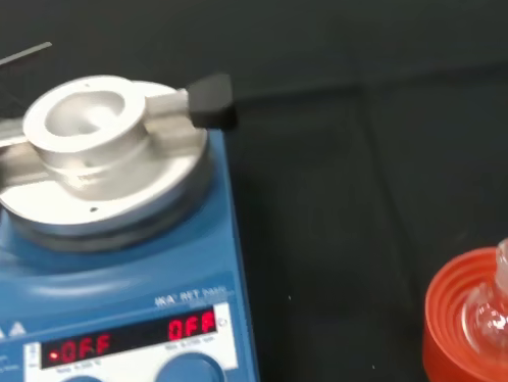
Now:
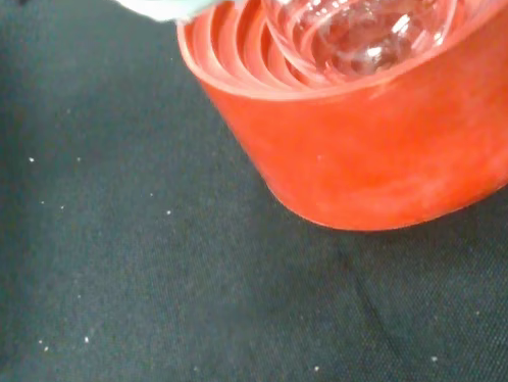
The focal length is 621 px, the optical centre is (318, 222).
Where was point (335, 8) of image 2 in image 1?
[495, 327]
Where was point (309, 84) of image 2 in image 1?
[471, 349]
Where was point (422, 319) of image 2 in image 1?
out of view
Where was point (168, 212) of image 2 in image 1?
[372, 366]
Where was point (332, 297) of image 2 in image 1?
out of view
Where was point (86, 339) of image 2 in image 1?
out of view
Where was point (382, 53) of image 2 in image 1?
out of view
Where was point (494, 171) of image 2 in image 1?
out of view
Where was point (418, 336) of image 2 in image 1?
out of view
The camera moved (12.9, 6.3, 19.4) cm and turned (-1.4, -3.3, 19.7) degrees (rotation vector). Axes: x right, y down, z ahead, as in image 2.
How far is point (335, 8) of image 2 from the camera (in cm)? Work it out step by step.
Same point in image 1: (495, 327)
Lens distortion: small
With the camera's turn undone = (495, 327) rotated by (1.4, 3.3, -19.7) degrees = (556, 241)
Parallax in y = 241 − 8 = 233 px
Pixels from centre = 241 − 222 = 19 px
Depth = (focal length × move down − pixels from centre × move ahead) / parallax = (621 × 6.3 − 19 × 19.4) / 233 = (3912.3 − 368.6) / 233 = 3543.7 / 233 = 15.2 cm
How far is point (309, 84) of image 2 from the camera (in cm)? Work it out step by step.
Same point in image 1: (471, 349)
Lens distortion: small
With the camera's turn undone = (471, 349) rotated by (1.4, 3.3, -19.7) degrees = (540, 270)
Parallax in x = 540 − 309 = 231 px
Pixels from centre = 540 − 318 = 222 px
Depth = (focal length × move right − pixels from centre × move ahead) / parallax = (621 × 12.9 − 222 × 19.4) / 231 = (8010.9 − 4306.8) / 231 = 3704.1 / 231 = 16.0 cm
